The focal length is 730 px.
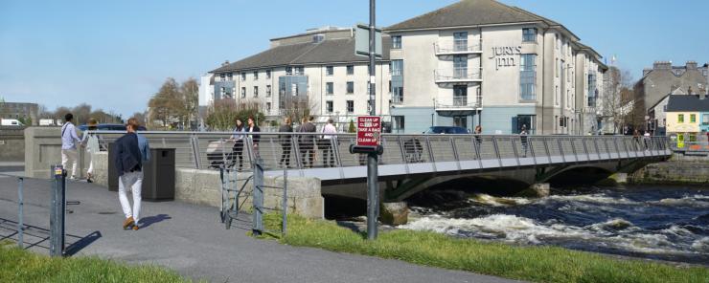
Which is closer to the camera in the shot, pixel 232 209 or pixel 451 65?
pixel 232 209

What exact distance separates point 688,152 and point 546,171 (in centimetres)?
2542

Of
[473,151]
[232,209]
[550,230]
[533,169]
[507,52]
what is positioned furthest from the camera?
[507,52]

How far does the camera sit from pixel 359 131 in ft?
36.8

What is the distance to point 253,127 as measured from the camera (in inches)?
866

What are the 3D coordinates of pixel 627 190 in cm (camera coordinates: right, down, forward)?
(1593, 288, 4262)

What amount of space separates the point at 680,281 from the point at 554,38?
6653cm

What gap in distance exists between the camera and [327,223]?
13297 millimetres

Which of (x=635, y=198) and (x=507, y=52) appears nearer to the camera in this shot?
(x=635, y=198)

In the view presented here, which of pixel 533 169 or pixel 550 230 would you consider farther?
pixel 533 169

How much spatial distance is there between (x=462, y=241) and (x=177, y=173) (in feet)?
24.6

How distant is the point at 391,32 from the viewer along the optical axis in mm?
75688

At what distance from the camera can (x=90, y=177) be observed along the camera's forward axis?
19.7 meters

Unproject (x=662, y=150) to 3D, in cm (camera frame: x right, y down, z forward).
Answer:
(2276, 67, 5388)

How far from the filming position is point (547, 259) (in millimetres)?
9391

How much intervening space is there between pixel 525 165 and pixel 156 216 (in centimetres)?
1984

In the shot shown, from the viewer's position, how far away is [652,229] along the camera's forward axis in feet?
73.9

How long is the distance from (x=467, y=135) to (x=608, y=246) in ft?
31.5

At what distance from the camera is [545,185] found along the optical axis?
114ft

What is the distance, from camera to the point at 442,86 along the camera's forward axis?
7500cm

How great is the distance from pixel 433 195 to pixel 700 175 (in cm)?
2981

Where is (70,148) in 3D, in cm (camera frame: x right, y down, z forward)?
(-753, 19, 1933)

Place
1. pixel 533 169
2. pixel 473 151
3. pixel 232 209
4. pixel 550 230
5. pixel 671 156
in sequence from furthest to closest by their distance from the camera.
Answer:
pixel 671 156, pixel 533 169, pixel 473 151, pixel 550 230, pixel 232 209
